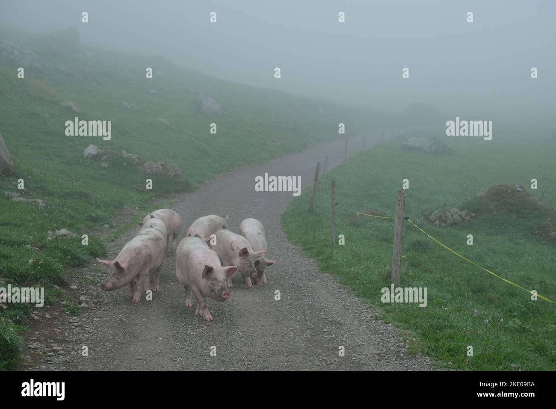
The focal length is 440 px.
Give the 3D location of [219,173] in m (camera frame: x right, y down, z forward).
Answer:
(-3.83, -2.06, 29.08)

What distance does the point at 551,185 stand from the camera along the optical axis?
29.0 metres

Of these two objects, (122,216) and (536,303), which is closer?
(536,303)

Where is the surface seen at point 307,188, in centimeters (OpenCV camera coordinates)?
(178, -96, 2648)

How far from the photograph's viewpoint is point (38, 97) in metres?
30.7

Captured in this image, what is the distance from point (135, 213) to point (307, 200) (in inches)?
341

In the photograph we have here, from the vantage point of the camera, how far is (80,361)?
7.34 metres

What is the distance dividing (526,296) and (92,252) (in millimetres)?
11862

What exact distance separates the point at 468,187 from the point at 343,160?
11.2 meters

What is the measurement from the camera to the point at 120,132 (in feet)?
102

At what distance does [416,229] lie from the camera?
17.9 metres

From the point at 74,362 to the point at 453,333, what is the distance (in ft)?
22.5

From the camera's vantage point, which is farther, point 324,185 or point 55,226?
point 324,185

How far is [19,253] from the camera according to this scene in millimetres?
10398

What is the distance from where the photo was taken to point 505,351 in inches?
306

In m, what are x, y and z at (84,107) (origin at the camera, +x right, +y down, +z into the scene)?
(-14.92, -7.48, 34.22)

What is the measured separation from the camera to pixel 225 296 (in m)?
9.10

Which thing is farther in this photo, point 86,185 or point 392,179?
point 392,179

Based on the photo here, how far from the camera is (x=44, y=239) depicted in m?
12.0

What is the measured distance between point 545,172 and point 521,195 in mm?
17773

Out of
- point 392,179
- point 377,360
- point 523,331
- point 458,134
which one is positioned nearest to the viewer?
point 377,360

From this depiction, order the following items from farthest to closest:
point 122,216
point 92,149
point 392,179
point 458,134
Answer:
point 458,134
point 392,179
point 92,149
point 122,216
